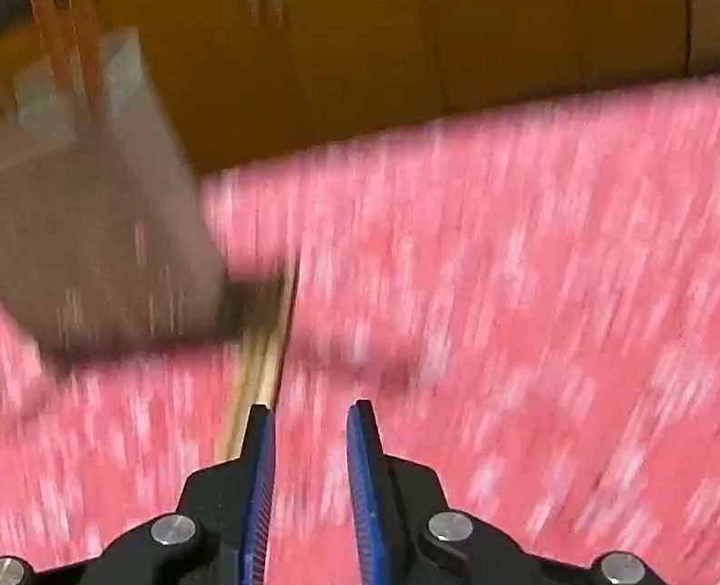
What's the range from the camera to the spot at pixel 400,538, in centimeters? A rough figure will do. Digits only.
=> 8
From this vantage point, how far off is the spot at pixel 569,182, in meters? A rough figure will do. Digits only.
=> 0.32
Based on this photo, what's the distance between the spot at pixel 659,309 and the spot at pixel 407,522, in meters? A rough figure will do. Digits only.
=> 0.21
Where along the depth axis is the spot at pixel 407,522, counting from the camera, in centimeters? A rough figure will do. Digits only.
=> 8
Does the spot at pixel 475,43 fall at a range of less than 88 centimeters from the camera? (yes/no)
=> no
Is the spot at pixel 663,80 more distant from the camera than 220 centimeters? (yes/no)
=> no
